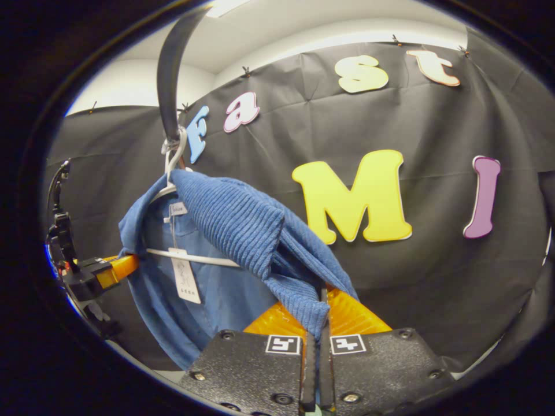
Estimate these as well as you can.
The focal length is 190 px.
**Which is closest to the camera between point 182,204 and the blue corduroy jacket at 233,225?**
Of the two, point 182,204 and the blue corduroy jacket at 233,225, the one nearest the camera is the blue corduroy jacket at 233,225.

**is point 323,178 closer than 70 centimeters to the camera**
Yep.

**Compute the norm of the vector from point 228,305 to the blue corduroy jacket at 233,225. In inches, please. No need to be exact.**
The blue corduroy jacket at 233,225 lies at a distance from point 228,305 of about 6 inches.

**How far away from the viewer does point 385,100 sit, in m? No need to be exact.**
From the lens, point 385,100 is about 0.46 meters away.

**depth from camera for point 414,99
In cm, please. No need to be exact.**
The depth of point 414,99 is 40 centimeters.

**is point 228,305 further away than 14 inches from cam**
Nope.

